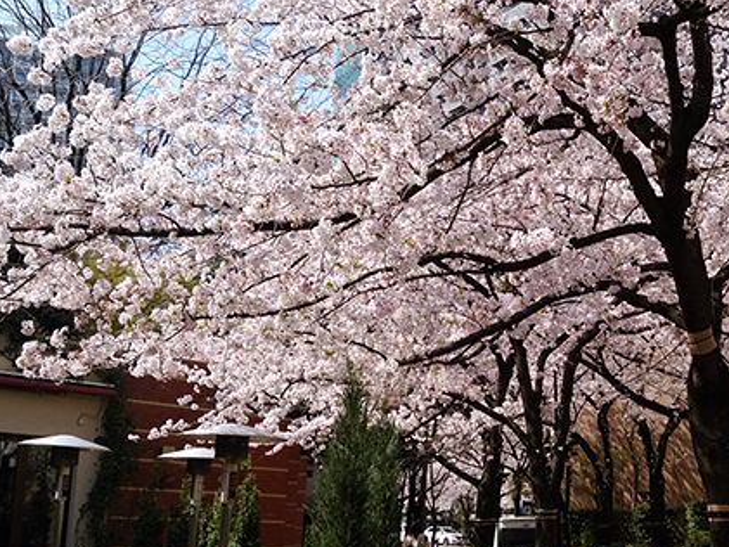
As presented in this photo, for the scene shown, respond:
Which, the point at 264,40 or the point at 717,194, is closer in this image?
the point at 264,40

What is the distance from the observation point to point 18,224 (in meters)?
8.51

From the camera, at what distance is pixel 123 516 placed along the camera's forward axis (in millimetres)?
21275

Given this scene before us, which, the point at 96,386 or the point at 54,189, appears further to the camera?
the point at 96,386

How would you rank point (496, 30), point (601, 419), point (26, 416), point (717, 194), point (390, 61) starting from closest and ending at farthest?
point (496, 30)
point (390, 61)
point (717, 194)
point (26, 416)
point (601, 419)

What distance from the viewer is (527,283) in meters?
12.4

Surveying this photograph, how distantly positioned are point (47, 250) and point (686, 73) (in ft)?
28.2

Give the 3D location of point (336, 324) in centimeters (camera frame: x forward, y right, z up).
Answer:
(1332, -37, -68)

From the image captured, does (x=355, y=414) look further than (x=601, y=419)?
No

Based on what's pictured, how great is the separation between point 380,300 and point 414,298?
2.01 feet

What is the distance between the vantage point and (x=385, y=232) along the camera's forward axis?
8.97 m

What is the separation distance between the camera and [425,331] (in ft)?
46.3

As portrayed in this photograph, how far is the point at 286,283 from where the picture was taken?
1035 cm

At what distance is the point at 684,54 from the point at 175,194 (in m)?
8.03

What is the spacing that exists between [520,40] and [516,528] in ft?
83.1

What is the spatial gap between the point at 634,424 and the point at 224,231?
124 feet

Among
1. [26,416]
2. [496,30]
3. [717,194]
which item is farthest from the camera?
[26,416]

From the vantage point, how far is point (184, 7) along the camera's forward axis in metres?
8.80

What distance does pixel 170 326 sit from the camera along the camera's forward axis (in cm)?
1047

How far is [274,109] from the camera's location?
797 centimetres

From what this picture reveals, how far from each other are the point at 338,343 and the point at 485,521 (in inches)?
494

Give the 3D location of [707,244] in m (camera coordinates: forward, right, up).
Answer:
(13.25, 4.42, 0.36)

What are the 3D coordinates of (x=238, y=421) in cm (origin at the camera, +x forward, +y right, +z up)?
(1700, -214, -251)
